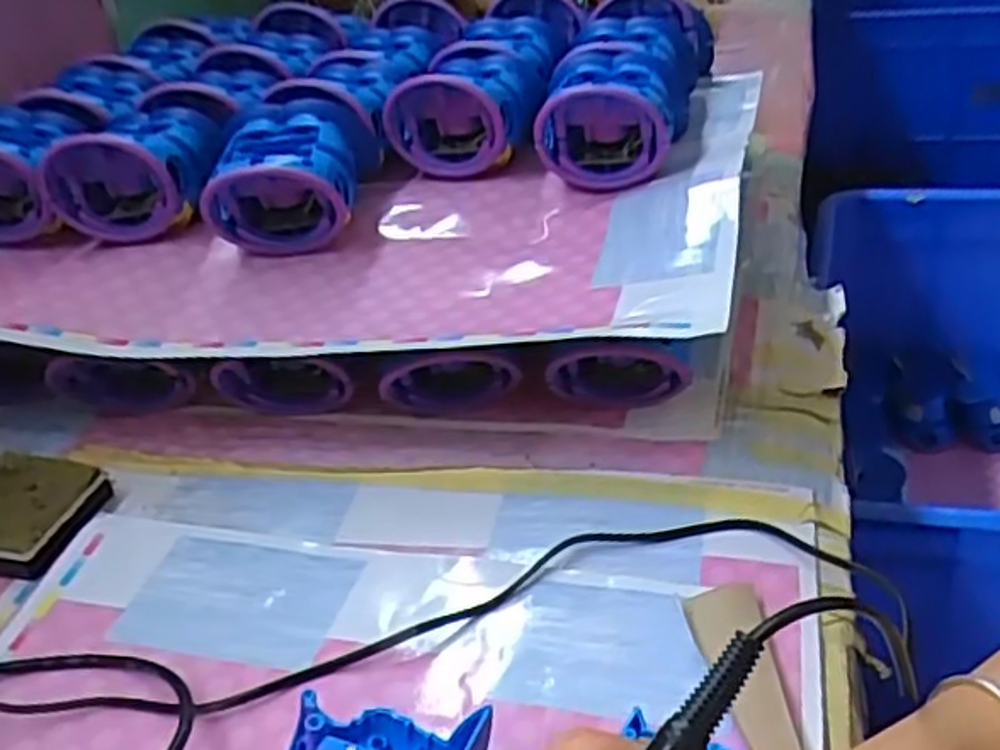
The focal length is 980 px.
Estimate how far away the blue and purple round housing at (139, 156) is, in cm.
62.4
